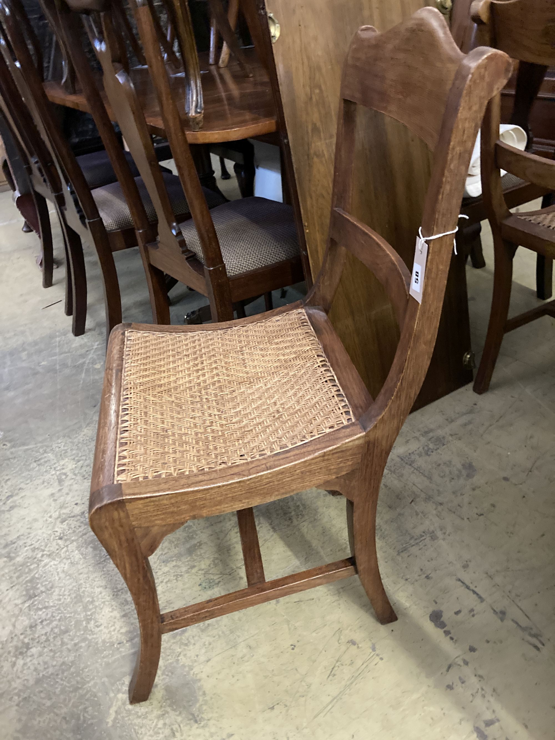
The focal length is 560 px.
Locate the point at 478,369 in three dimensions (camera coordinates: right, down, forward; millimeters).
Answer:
(605, -3, 1701)

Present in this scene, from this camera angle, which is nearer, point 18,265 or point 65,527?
point 65,527

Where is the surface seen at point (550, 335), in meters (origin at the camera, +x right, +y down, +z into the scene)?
(0.88, -0.11, 1.81)

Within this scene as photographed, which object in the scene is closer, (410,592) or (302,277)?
(410,592)

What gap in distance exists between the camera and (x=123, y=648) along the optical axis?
3.81ft

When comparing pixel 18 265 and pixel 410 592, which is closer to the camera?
pixel 410 592

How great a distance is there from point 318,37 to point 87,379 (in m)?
1.39

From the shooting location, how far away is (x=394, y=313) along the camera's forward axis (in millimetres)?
1485

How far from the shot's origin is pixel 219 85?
169 cm

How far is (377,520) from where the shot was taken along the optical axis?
1.33m

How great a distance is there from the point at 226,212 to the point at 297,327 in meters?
0.60

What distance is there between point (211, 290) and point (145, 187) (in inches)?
32.1

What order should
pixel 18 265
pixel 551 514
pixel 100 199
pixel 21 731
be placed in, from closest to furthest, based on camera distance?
1. pixel 21 731
2. pixel 551 514
3. pixel 100 199
4. pixel 18 265

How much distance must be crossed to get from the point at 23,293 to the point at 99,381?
3.45 feet

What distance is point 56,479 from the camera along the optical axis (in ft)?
5.34

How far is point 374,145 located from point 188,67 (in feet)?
1.44

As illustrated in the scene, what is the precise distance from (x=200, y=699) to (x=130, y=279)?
6.79ft

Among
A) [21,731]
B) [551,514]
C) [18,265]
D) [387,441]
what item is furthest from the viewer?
[18,265]

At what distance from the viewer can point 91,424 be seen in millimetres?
1826

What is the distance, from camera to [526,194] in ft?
5.20

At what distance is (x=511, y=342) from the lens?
1.82 metres

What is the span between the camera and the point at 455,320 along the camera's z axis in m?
1.58

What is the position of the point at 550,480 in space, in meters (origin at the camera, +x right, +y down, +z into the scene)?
(0.65, 0.26, 1.35)
